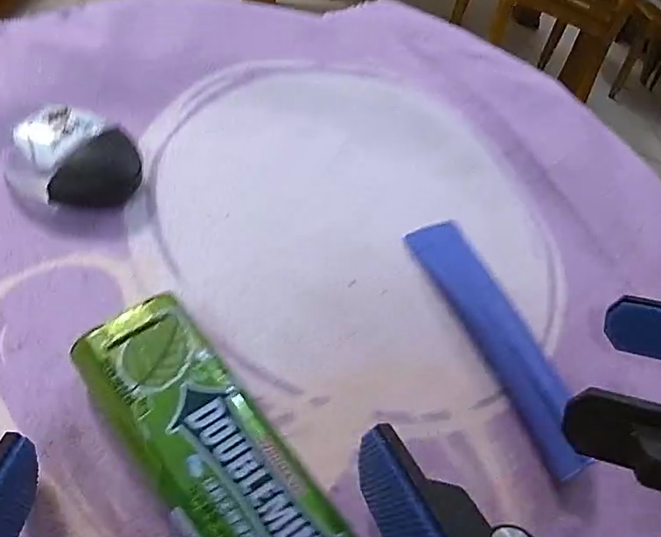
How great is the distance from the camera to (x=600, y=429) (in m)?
0.119

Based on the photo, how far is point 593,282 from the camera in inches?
7.63

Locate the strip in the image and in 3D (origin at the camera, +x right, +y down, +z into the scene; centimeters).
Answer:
(491, 346), at (5.0, 2.3, 16.0)

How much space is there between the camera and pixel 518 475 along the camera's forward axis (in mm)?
141

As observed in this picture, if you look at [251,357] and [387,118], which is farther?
[387,118]

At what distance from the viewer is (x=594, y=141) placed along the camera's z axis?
0.249m

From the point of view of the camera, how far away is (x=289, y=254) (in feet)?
0.545

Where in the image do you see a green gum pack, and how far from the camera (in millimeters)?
(220, 469), 102 millimeters

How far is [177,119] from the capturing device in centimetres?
18.9

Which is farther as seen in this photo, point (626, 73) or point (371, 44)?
point (626, 73)

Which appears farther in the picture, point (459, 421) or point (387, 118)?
point (387, 118)

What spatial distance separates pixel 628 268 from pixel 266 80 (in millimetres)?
169

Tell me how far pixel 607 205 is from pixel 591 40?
1911mm

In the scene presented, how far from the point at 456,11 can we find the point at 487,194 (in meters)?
2.074

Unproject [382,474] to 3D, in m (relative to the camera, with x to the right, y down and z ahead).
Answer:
(0.012, 0.041, 0.103)

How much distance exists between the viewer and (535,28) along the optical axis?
7.967 ft

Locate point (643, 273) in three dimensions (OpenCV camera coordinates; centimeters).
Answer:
(13.6, 0.0, 20.4)

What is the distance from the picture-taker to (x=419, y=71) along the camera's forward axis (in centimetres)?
24.0

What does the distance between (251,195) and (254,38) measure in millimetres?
93
